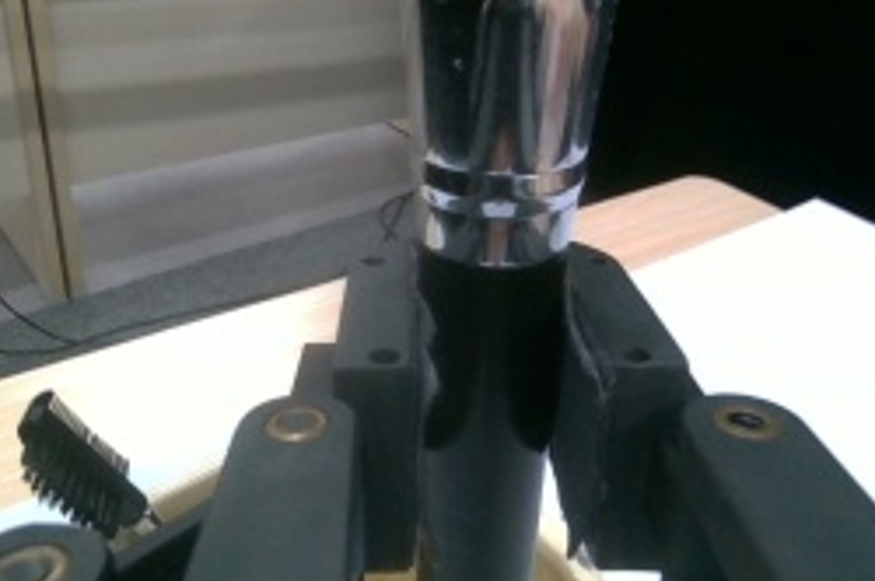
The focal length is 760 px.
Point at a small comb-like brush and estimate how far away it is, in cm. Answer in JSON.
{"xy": [75, 463], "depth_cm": 13.4}
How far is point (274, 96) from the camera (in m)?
1.55
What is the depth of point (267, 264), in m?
1.67
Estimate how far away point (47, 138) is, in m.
1.28
